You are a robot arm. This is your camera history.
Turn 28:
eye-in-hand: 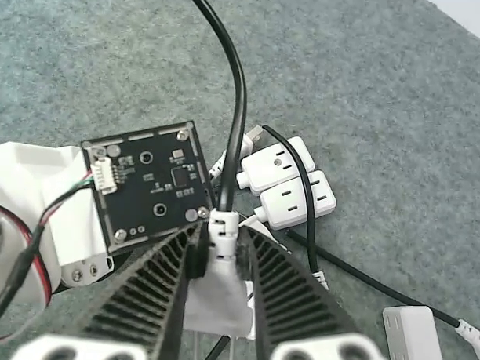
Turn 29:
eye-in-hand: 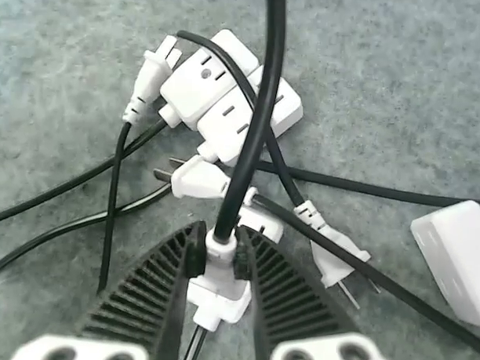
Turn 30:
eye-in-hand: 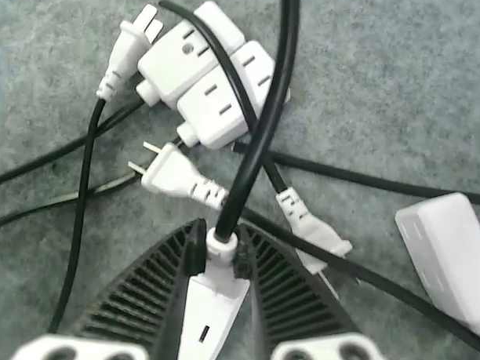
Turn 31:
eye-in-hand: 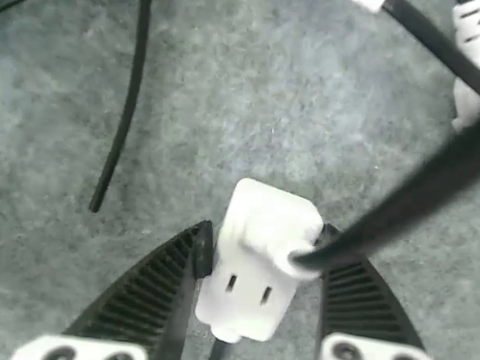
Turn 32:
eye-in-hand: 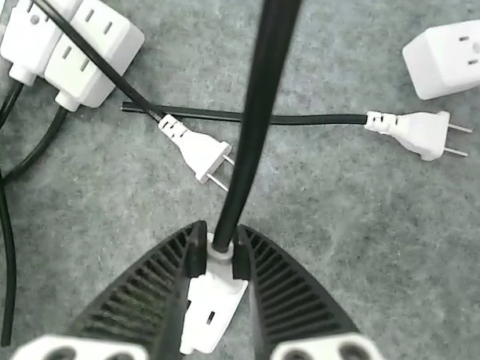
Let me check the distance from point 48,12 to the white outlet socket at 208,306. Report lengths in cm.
About 16.5 cm
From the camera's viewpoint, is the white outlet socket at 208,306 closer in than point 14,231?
Yes
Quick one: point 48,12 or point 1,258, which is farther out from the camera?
Point 1,258
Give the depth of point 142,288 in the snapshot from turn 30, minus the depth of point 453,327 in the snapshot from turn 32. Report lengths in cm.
-8.4 cm
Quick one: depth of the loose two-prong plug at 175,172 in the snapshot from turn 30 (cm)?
About 17.2 cm
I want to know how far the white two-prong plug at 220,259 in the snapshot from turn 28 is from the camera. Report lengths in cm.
About 12.4 cm
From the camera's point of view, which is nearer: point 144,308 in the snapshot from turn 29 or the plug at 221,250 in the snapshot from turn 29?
Point 144,308 in the snapshot from turn 29
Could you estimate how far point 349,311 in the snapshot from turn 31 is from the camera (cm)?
About 8.9 cm
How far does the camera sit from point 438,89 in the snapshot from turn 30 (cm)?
About 18.4 cm
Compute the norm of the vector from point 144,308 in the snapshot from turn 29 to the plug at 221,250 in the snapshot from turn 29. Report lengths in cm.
About 3.7 cm
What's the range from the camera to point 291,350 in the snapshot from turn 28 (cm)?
About 7.6 cm
